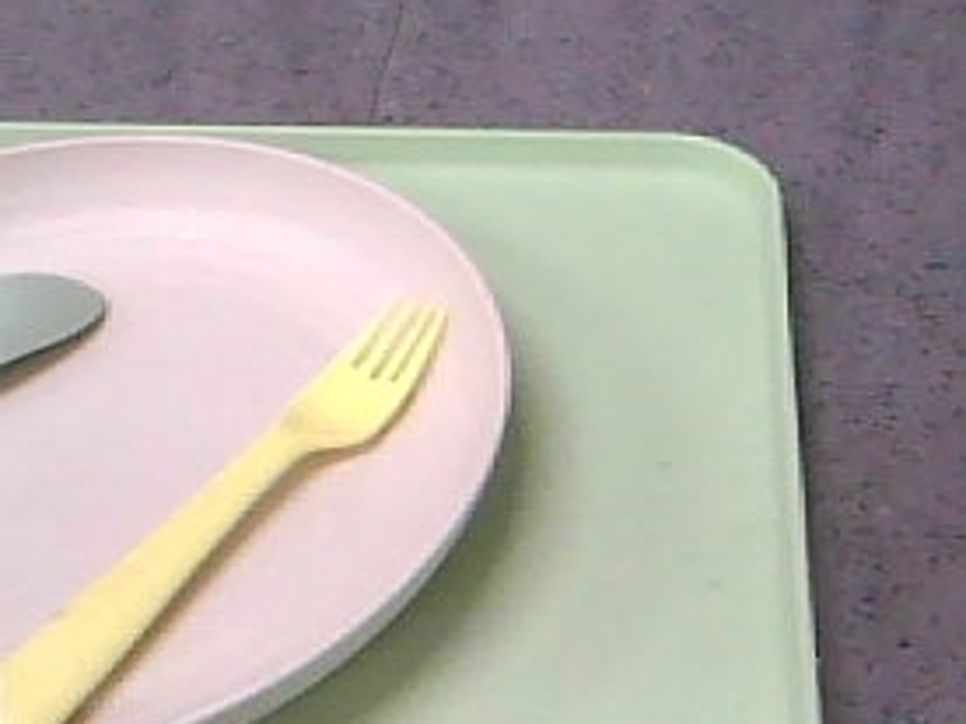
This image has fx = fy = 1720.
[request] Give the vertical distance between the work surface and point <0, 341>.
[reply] around 1.9 centimetres
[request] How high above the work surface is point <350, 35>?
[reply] around 0.0 centimetres
